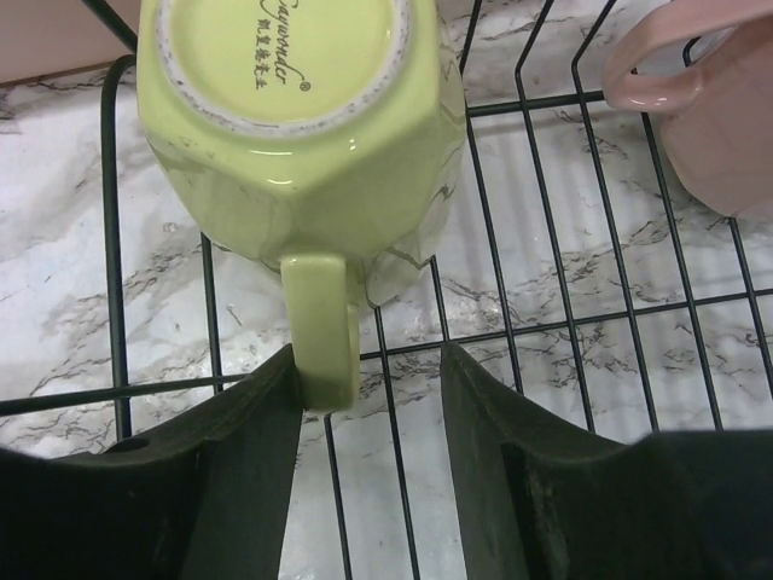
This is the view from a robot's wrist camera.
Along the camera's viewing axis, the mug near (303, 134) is 3.3 inches out.
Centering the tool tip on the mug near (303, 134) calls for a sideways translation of 0.4 inches left.
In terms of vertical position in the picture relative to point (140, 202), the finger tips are further down.
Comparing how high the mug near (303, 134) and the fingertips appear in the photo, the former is higher.
